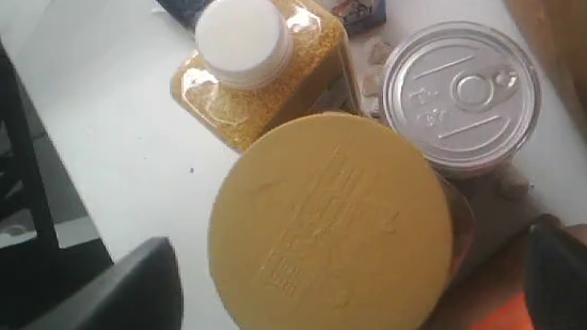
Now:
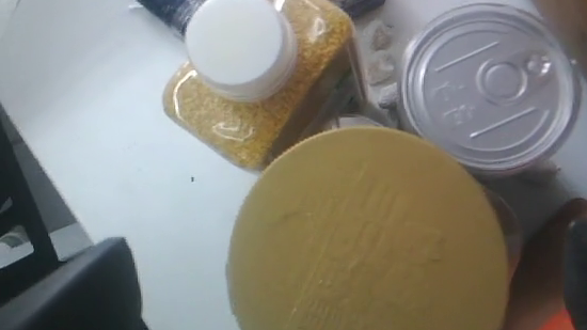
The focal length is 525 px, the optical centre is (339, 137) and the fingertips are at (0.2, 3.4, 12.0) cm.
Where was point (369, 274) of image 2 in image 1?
[331, 241]
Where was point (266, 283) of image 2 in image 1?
[240, 243]
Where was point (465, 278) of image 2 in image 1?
[414, 249]
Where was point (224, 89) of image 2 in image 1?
[223, 75]
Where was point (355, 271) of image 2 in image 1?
[319, 238]
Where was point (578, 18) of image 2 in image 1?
[554, 46]
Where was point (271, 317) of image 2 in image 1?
[241, 272]
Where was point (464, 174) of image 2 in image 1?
[423, 160]
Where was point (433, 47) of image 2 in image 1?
[414, 57]
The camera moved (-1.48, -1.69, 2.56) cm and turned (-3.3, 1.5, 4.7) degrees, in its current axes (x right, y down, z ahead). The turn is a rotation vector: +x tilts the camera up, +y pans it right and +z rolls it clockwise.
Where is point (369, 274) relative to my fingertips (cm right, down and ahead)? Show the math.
Same point in image 1: (331, 241)
Lens distortion: small
Corrected for the turn = (331, 241) rotated by (3.3, -1.5, -4.7) degrees = (325, 211)
Parallax in y = 211 - 274 = -63 px
Pixels from centre = 211 - 137 = 74 px
Depth = (focal length * move down - pixels from centre * move ahead) / parallax = (525 * (-1.69) - 74 * 2.56) / (-63) = (-887.25 - 189.44) / (-63) = -1076.69 / (-63) = 17.1 cm
Right of the camera = (x - centre x) * depth / focal length = (369 - 339) * 17.1 / 525 = 1.0 cm
Down from the camera = (y - centre y) * depth / focal length = (274 - 137) * 17.1 / 525 = 4.5 cm
From the fingertips = (right, down, depth) - fingertips = (1.0, 4.5, 17.1) - (0.2, 3.4, 12.0) = (0.8, 1.1, 5.1) cm
Between the fingers? no
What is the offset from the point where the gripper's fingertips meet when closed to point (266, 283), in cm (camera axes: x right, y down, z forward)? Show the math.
Same point in image 1: (240, 243)
Lens distortion: small
Corrected for the turn = (240, 243) rotated by (3.3, -1.5, -4.7) degrees = (235, 221)
Parallax in y = 221 - 283 = -62 px
Pixels from centre = 221 - 137 = 84 px
Depth = (focal length * move down - pixels from centre * move ahead) / parallax = (525 * (-1.69) - 84 * 2.56) / (-62) = (-887.25 - 215.04) / (-62) = -1102.29 / (-62) = 17.8 cm
Right of the camera = (x - centre x) * depth / focal length = (266 - 339) * 17.8 / 525 = -2.5 cm
Down from the camera = (y - centre y) * depth / focal length = (283 - 137) * 17.8 / 525 = 5.0 cm
From the fingertips = (right, down, depth) - fingertips = (-2.5, 5.0, 17.8) - (0.2, 3.4, 12.0) = (-2.7, 1.6, 5.8) cm
Between the fingers? no
